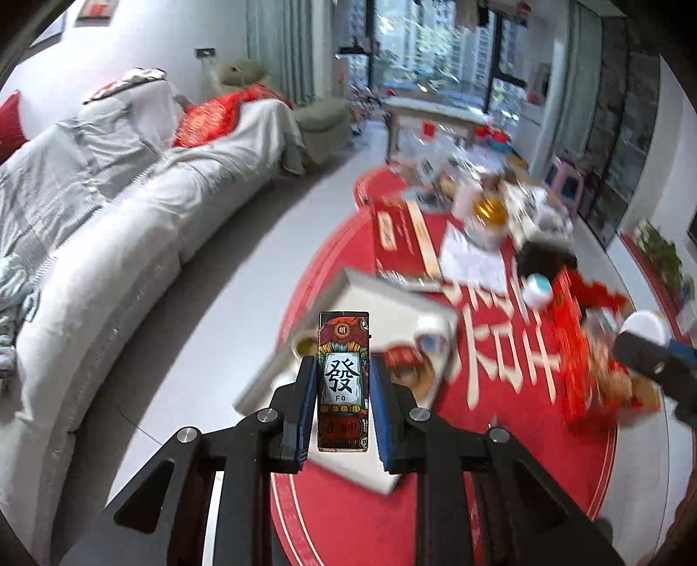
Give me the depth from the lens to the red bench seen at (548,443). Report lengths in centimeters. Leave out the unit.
26.3

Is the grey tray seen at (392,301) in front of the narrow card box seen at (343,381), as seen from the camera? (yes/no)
no

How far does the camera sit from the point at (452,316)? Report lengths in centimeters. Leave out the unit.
39.4

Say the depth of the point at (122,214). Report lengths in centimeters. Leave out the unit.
64.3

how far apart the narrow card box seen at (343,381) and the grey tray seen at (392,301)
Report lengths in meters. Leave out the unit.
0.339

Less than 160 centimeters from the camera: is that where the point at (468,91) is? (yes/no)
no

